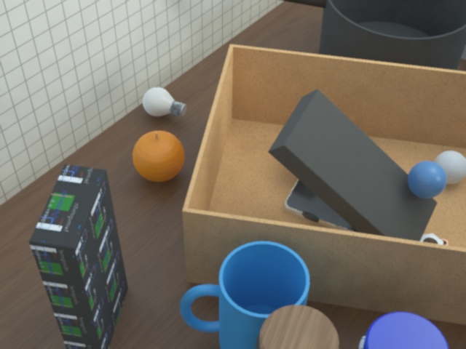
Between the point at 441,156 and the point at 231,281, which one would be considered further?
the point at 441,156

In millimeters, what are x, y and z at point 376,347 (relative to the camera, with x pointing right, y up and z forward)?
(120, -145, 570)

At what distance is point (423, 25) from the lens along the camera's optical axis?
40.09 inches

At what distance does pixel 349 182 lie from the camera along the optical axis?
69.4cm

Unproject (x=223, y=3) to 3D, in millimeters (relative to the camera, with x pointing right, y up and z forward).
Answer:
(-15, 264, 1055)

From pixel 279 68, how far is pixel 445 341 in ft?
1.260

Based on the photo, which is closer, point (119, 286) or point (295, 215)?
point (119, 286)

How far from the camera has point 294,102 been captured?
2.808ft

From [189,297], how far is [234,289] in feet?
0.207

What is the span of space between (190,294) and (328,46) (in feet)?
1.471

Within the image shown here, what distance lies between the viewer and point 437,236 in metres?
0.769

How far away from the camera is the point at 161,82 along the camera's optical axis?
1029mm

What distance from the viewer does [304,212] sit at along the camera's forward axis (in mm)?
753

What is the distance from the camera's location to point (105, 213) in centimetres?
60.0

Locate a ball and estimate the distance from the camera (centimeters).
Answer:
(427, 179), 70.1 centimeters

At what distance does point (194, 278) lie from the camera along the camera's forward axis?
720 millimetres

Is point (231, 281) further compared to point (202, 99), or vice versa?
point (202, 99)

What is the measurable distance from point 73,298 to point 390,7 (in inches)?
26.68
